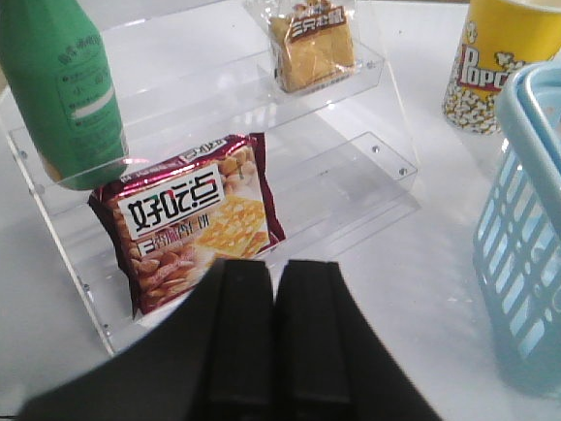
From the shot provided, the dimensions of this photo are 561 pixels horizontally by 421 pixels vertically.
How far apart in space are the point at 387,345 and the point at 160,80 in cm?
45.7

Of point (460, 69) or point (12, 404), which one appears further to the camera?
point (460, 69)

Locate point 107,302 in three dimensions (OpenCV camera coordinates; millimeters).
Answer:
(-154, 81, 428)

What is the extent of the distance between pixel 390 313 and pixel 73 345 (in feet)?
0.897

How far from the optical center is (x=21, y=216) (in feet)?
1.600

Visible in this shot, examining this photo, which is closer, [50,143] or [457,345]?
[50,143]

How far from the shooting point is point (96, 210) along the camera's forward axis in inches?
13.52

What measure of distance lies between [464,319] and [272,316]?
38.5cm

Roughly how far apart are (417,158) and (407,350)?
0.246 meters

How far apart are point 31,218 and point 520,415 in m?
0.476

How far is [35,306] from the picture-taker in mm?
424

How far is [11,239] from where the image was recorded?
46.9cm

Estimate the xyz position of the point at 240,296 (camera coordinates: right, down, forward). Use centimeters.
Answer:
(-0.8, 1.7, 9.8)

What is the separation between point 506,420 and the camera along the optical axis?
377 mm

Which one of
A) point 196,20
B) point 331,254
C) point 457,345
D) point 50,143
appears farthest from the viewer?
point 196,20

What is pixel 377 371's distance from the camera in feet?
0.260

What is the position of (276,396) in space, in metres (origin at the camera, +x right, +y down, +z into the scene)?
(-0.001, 0.029, 0.076)

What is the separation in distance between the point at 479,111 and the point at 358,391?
573 millimetres

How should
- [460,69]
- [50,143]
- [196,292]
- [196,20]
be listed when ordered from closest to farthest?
[196,292] < [50,143] < [460,69] < [196,20]

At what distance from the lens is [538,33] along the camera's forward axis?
0.480 m

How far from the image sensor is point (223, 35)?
0.739 meters

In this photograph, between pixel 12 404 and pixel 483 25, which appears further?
pixel 483 25

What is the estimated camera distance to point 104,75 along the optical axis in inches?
12.79
